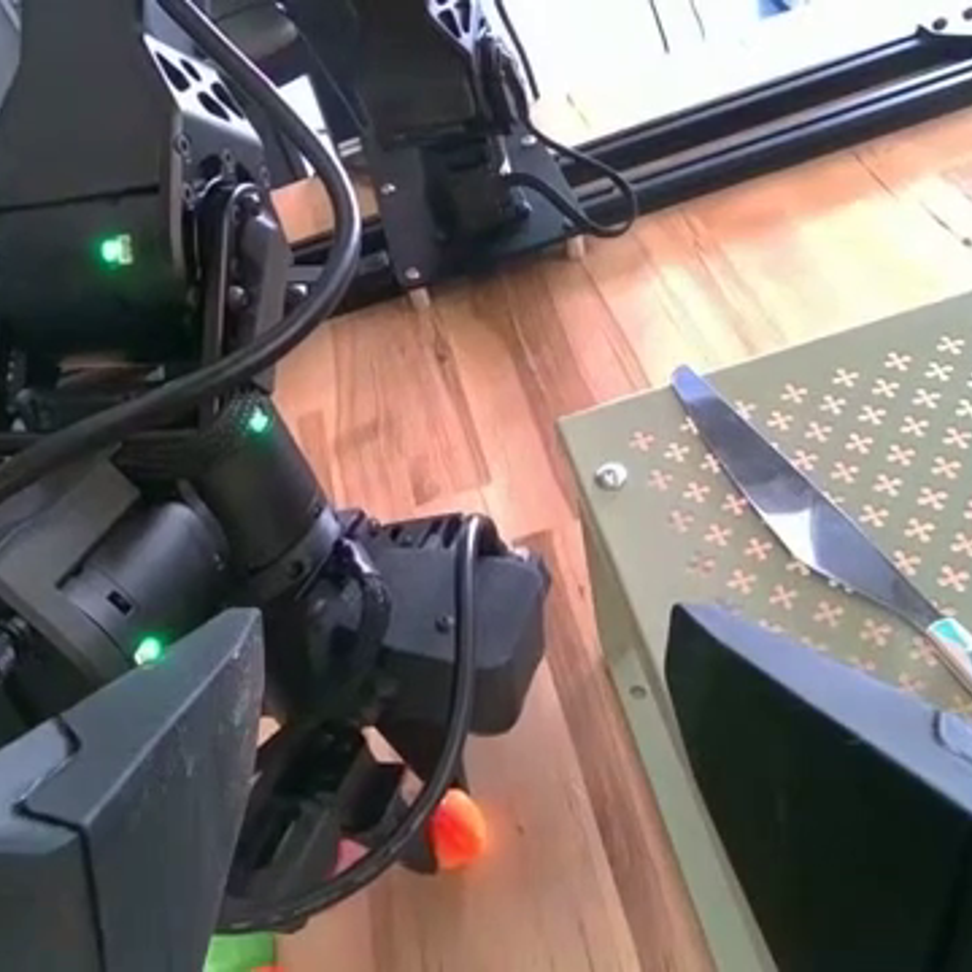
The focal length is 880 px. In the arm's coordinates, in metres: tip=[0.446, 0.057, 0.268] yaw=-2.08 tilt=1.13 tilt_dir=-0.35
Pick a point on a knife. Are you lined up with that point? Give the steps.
Knife: pixel (808, 525)
Where the gripper would land if it went straight down: (616, 913)
Error right in the image: about 0.067 m
Error up in the image: about 0.091 m
Image right, in the arm's axes = (cos(yaw), sin(yaw)) = (cos(-2.08), sin(-2.08)) = (-0.487, -0.873)
Image up, in the arm's axes = (-sin(yaw), cos(yaw)) = (0.873, -0.487)
Move = error right * image right + error up * image up = 0.067 * (-0.487, -0.873) + 0.091 * (0.873, -0.487) = (0.047, -0.103) m
New position = tip + move = (0.446, 0.057) + (0.047, -0.103) = (0.493, -0.046) m
Distance to move = sqrt(0.047^2 + (-0.103)^2) = 0.113 m
Lined up (within 0.02 m)? 0.113 >= 0.02, so no
